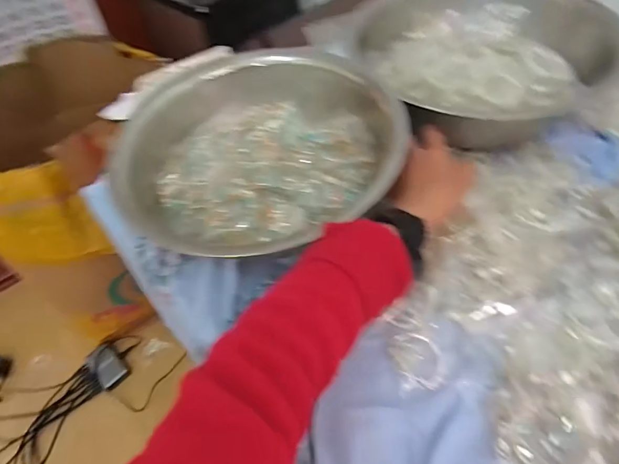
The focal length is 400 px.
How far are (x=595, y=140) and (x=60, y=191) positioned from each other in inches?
35.88

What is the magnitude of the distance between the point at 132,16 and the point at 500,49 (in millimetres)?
1035

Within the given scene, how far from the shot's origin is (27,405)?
1.185 m

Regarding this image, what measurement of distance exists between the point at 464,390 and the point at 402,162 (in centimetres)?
22.6

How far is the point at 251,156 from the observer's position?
506 mm

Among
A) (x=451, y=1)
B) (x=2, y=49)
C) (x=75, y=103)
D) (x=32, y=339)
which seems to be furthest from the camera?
(x=32, y=339)

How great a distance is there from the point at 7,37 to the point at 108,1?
0.874 feet

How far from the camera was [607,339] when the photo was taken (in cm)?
35.3

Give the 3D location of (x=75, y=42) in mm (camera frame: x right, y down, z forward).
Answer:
(-629, -509, 1063)

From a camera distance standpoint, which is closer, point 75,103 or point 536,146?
point 536,146

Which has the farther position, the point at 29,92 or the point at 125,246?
the point at 29,92

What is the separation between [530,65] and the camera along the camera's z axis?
0.516 metres

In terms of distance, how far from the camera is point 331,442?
13.45 inches

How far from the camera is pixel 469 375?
363mm

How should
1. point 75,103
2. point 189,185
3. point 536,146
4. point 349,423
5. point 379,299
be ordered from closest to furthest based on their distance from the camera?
point 379,299 → point 349,423 → point 189,185 → point 536,146 → point 75,103

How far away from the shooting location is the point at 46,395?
1.223m

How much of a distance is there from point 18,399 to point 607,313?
1.467 metres

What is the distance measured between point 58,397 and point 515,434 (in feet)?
4.095

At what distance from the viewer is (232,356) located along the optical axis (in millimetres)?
231

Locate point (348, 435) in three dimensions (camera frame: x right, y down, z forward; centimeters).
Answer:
(3.4, 17.8, 34.5)

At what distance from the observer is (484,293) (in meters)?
0.410

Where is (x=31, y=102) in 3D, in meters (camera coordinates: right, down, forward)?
(-0.736, -0.344, 1.047)

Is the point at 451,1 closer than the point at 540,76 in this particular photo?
No
